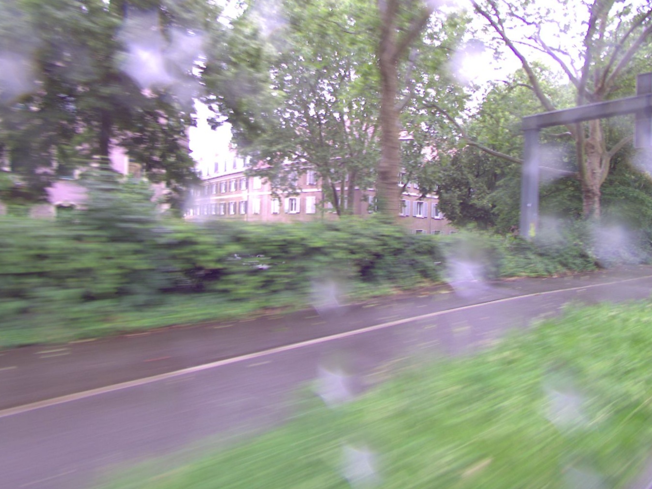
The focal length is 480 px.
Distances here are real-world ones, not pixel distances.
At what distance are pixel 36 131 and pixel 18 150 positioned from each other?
894mm

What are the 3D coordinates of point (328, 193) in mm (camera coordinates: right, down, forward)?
(219, -3806, 37302)

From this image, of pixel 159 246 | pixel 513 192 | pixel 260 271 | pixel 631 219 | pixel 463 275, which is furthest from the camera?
pixel 513 192

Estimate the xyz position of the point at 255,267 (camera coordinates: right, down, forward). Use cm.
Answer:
(-120, 37, 815)

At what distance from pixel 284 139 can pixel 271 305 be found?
26.2 m

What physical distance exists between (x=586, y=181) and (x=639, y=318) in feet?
43.3

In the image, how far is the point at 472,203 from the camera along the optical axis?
3546 cm

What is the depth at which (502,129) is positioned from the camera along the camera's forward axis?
25697mm

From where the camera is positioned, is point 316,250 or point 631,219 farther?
point 631,219

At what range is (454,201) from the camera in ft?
108

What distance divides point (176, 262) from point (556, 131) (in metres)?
18.5

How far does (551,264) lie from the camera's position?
545 inches

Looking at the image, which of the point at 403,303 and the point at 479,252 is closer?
the point at 403,303

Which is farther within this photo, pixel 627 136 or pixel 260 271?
pixel 627 136

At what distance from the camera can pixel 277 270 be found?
24.7 feet

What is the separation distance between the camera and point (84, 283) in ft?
19.1

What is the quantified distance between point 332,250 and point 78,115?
1292 centimetres

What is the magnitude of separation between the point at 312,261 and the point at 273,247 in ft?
2.35

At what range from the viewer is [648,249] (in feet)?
67.7

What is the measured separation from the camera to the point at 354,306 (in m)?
8.02

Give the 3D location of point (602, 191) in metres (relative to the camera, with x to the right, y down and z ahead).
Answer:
(11.34, -2.10, 19.74)

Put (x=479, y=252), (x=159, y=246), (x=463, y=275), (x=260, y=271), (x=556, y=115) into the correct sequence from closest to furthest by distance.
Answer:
1. (x=159, y=246)
2. (x=260, y=271)
3. (x=463, y=275)
4. (x=479, y=252)
5. (x=556, y=115)

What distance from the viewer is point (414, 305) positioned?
26.4 ft
